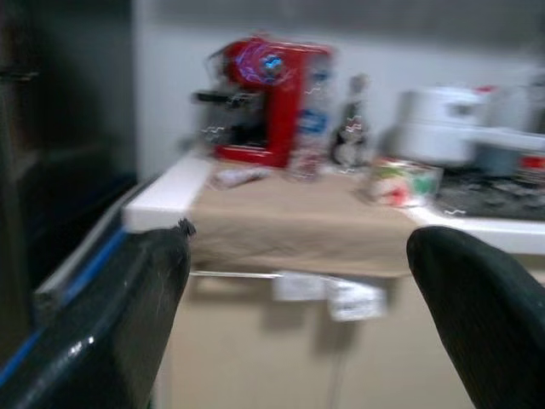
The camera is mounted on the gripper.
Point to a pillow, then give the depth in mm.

This photo doesn't show any pillow.

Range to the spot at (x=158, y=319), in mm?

I'd say 77 millimetres.

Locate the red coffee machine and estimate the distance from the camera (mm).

(x=271, y=102), 775 millimetres

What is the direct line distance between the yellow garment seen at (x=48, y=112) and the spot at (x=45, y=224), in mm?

I can't spot any yellow garment.

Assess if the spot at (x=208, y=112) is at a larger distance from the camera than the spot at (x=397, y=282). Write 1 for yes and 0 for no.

1

